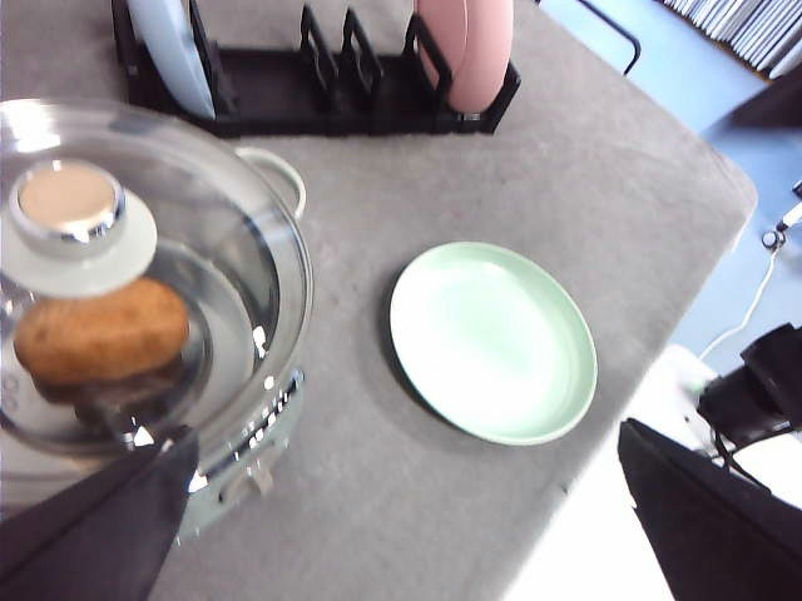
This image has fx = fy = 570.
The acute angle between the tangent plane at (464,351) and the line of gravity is 89 deg.
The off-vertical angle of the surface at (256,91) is 89 deg.
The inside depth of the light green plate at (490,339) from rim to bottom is 1.7 centimeters.
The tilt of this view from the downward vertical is 37 deg.
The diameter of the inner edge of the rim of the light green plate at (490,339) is 19.8 centimeters.
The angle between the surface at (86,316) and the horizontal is 24 deg.
